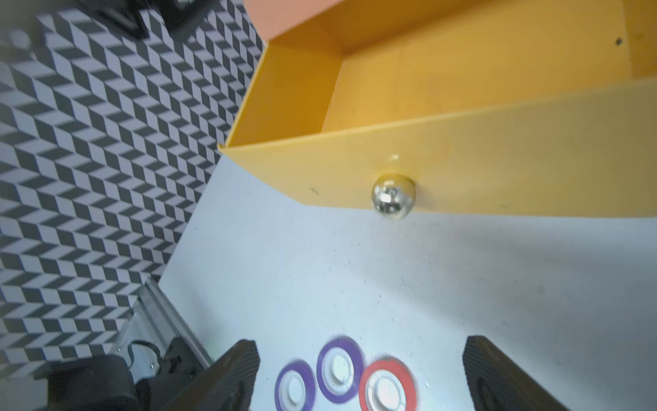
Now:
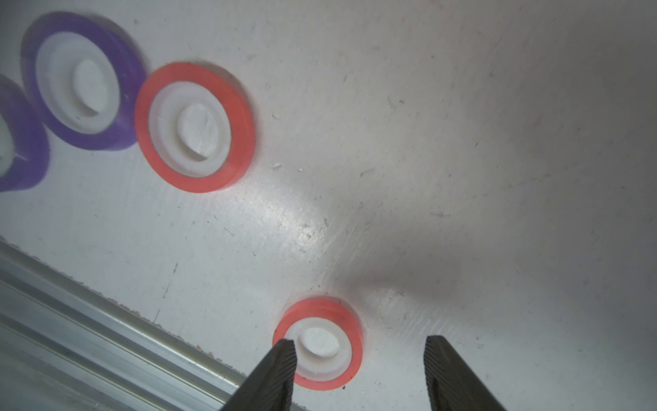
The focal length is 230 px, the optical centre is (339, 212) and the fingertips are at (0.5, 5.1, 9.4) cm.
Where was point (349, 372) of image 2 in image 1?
out of view
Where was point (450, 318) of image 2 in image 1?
out of view
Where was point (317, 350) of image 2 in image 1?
out of view
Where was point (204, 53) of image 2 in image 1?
[389, 352]
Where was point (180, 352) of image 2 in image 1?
out of view
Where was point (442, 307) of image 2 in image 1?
out of view
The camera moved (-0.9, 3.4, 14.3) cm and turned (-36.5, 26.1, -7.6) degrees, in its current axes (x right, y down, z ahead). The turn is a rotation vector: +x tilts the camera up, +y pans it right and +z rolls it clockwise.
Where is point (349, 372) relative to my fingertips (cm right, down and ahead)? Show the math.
Same point in image 1: out of view, so can't triangulate
Depth by eye ≈ 13.0 cm
Right of the camera ≈ 0.5 cm
Down from the camera ≈ 8.4 cm
From the fingertips = (right, down, depth) − fingertips = (0.5, 8.4, 13.0) − (0.5, 5.1, 9.4) = (0.0, 3.3, 3.6) cm
Would the fingertips close on that exact spot? no
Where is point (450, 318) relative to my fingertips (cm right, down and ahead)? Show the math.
Same point in image 1: out of view, so can't triangulate
Depth by eye ≈ 12.6 cm
Right of the camera ≈ 6.1 cm
Down from the camera ≈ 5.4 cm
From the fingertips = (right, down, depth) − fingertips = (6.1, 5.4, 12.6) − (0.5, 5.1, 9.4) = (5.6, 0.3, 3.2) cm
Would the fingertips close on that exact spot? no
